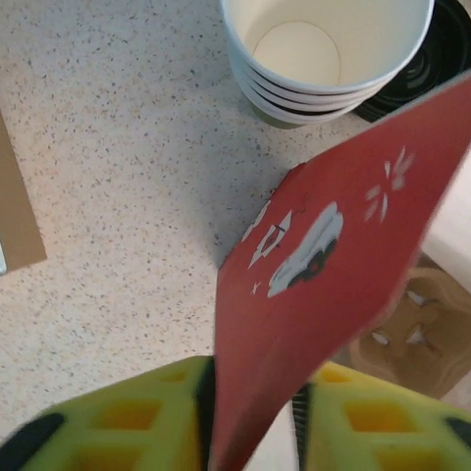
The remaining forward travel before the fingers are even with the black lid is 24 centimetres.
Relative to the gripper, the black lid is on the right.
Aligning the fingers with the black lid, as seen in the wrist camera, takes a vertical move of 6 centimetres up.
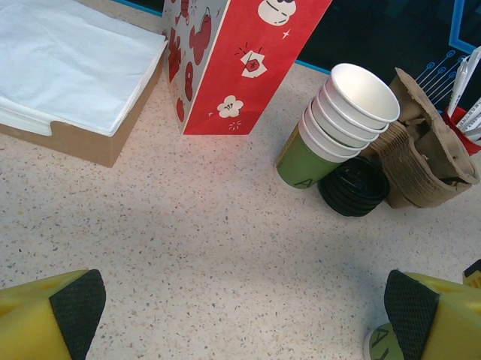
The remaining forward travel before the fingers are even with the cup at [361, 95] is 29 centimetres.
Relative to the gripper, the cup at [361, 95] is on the right.
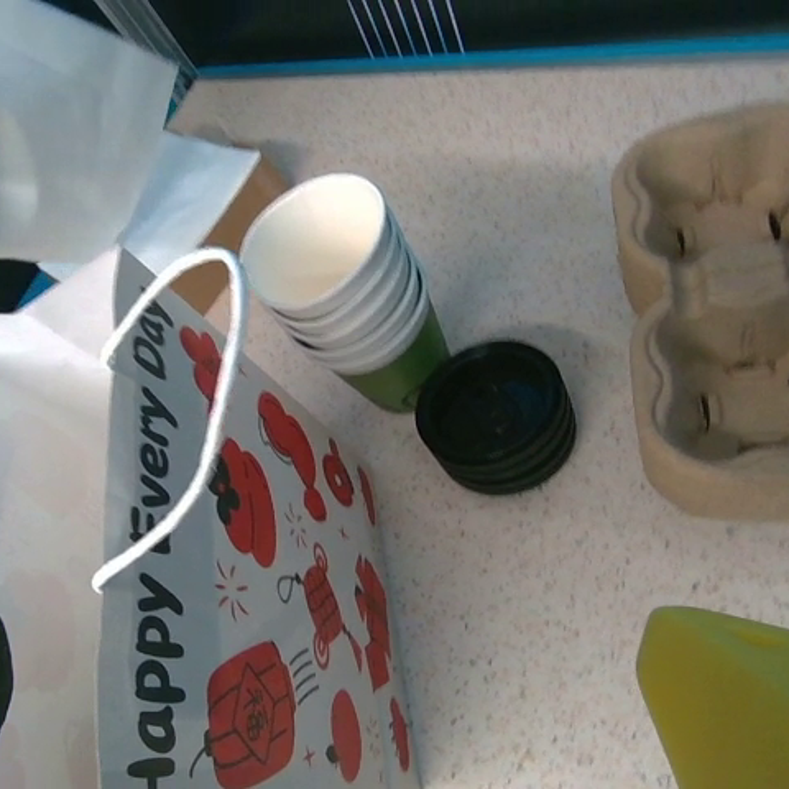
The remaining forward travel before the fingers are even with the bag at [244, 645] is 10 centimetres.
Relative to the gripper, the bag at [244, 645] is on the left.
